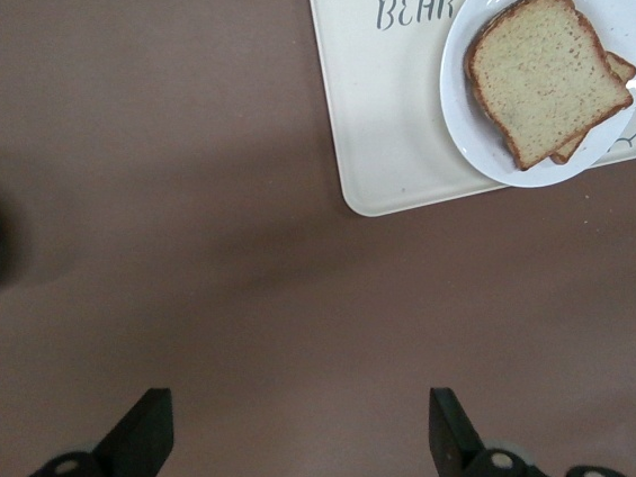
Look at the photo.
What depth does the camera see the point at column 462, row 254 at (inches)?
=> 19.5 in
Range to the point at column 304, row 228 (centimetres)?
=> 45.9 cm
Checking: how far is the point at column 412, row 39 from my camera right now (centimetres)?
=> 41.8 cm
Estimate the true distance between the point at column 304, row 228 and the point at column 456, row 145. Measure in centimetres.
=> 17.6 cm
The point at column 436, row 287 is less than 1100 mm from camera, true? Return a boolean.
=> True
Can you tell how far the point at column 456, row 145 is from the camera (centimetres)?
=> 43.0 cm
